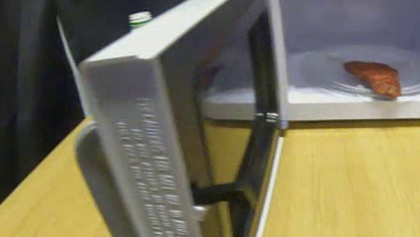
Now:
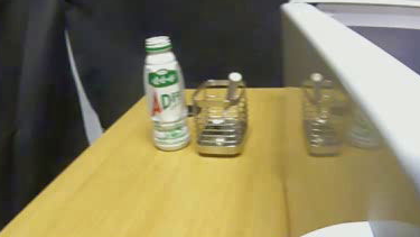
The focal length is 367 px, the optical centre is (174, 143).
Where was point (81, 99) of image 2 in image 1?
[76, 80]
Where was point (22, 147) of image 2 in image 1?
[24, 129]
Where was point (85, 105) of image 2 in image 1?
[81, 85]
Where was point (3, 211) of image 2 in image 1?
[10, 193]
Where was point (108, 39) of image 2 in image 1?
[98, 23]
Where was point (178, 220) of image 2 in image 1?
hidden
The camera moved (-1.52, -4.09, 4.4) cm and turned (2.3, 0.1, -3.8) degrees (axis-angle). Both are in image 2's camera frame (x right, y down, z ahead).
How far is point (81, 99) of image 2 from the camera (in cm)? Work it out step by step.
Match in image 1: (76, 80)
Lens distortion: too large to triangulate
Depth by eye: about 108.4 cm
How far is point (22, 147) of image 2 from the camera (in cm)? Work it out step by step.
Match in image 1: (24, 129)
Lens distortion: too large to triangulate
Depth by eye: about 90.2 cm
